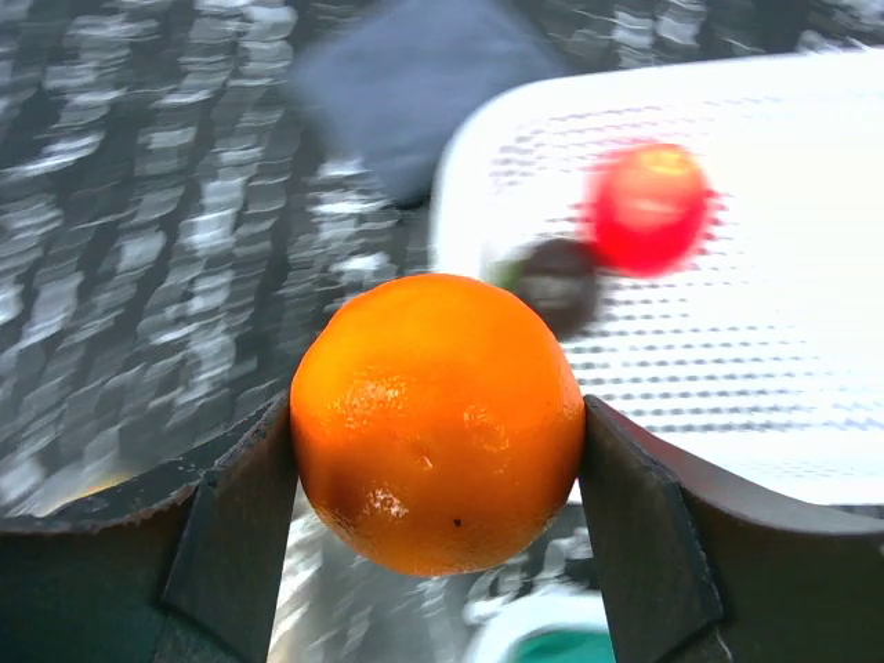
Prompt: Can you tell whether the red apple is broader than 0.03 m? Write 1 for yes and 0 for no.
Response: 1

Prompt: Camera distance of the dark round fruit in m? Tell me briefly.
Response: Somewhere near 0.312 m.

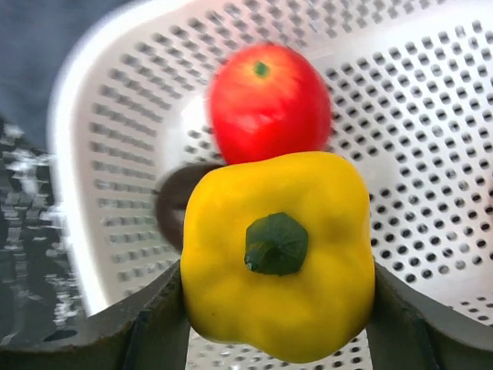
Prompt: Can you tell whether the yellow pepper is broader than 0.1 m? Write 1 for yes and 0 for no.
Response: 0

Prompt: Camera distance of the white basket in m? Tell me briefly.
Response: Somewhere near 0.252 m.

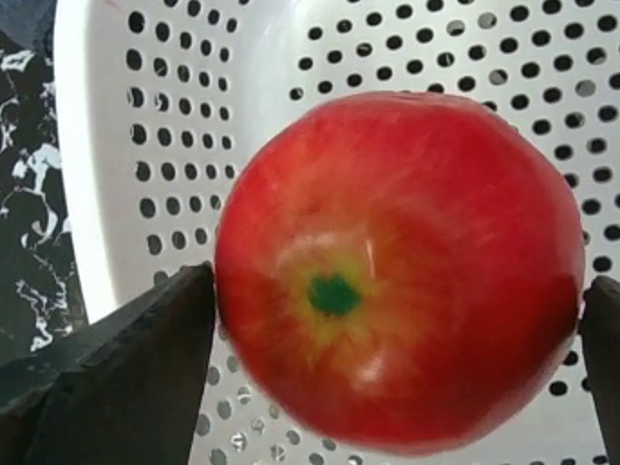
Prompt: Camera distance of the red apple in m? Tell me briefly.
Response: Somewhere near 0.122 m.

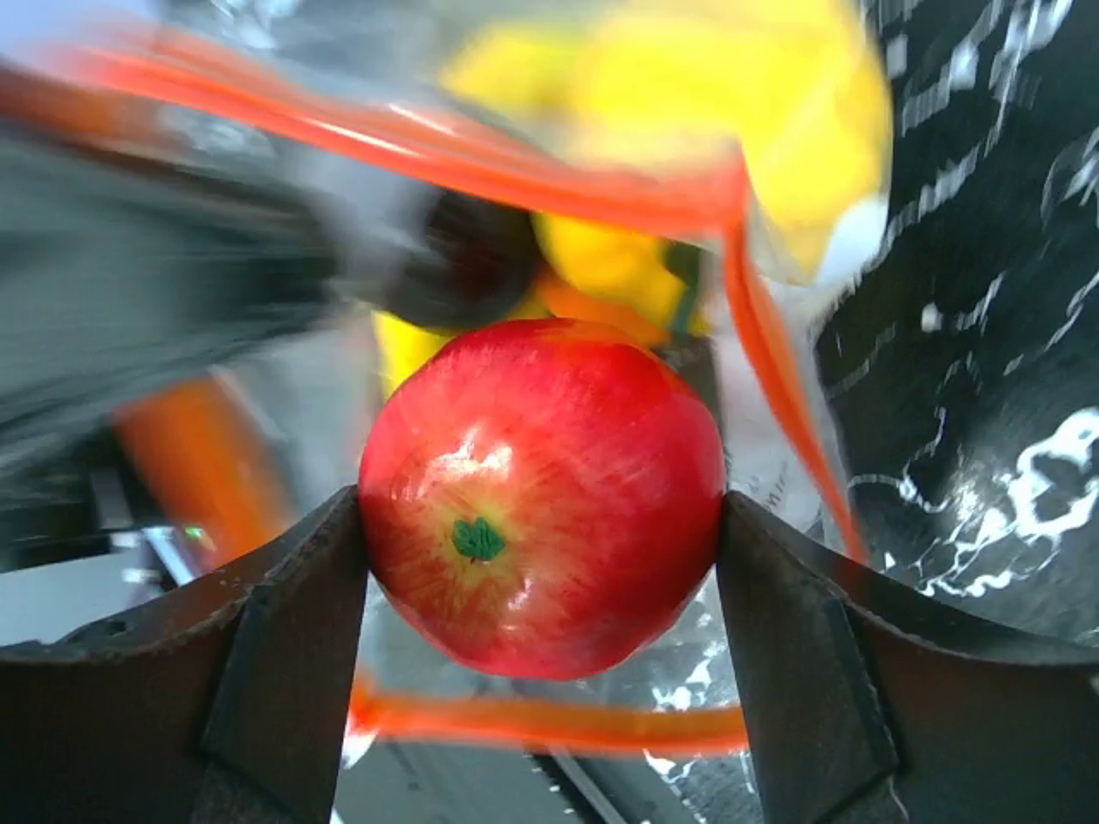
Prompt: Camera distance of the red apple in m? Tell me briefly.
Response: Somewhere near 0.112 m.

